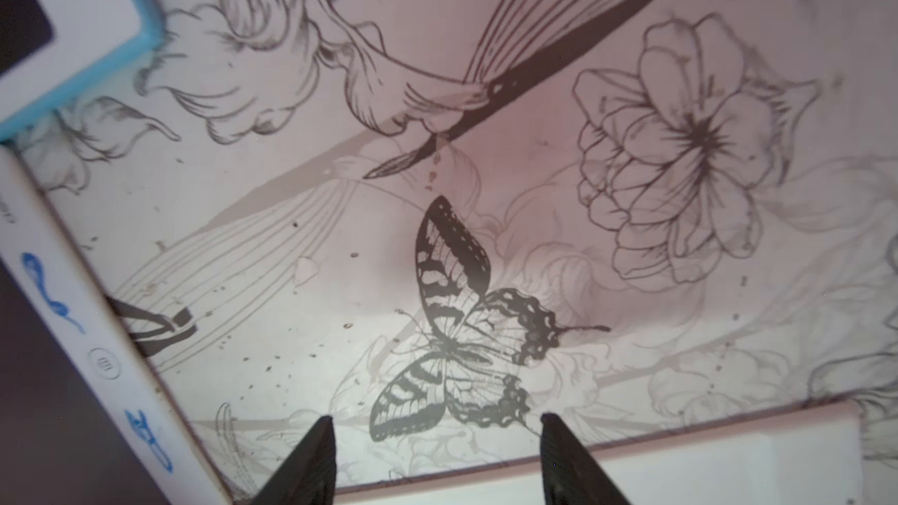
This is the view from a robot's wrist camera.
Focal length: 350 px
From the current fingertip position, the tablet located at <55, 16> is reached by moving 11.3 centimetres to the left, 9.7 centimetres up and 5.4 centimetres forward.
